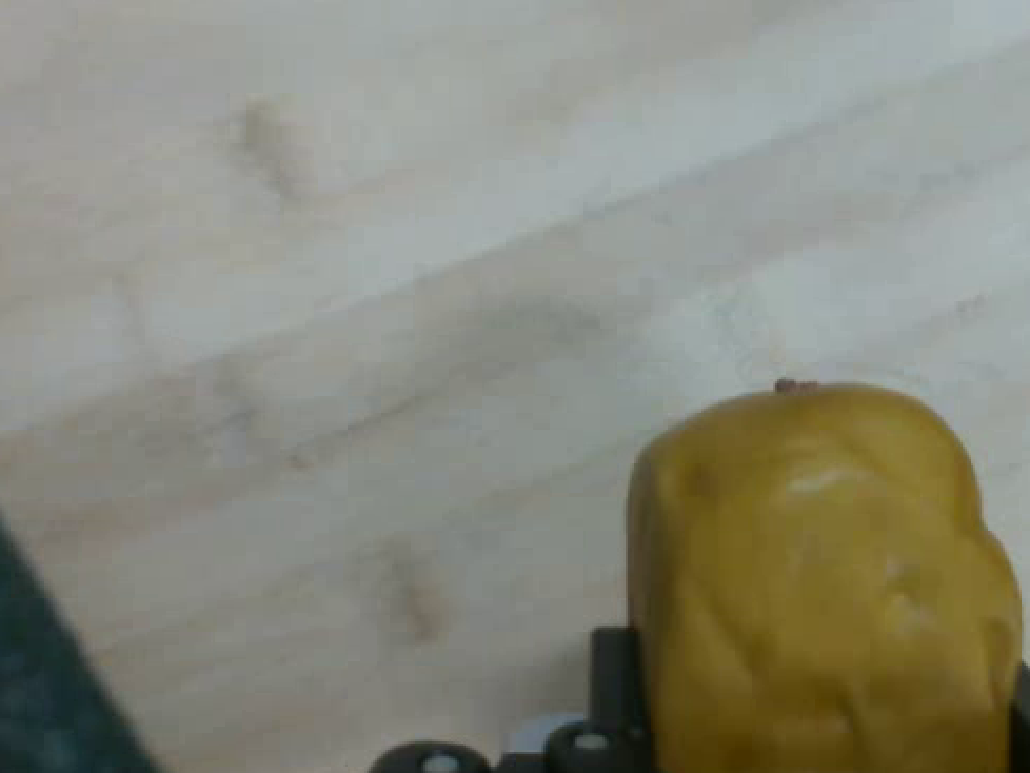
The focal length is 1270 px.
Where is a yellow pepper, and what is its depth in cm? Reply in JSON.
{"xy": [828, 616], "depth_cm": 14.2}
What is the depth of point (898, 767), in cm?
14.2
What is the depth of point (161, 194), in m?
0.265
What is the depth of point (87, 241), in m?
0.262
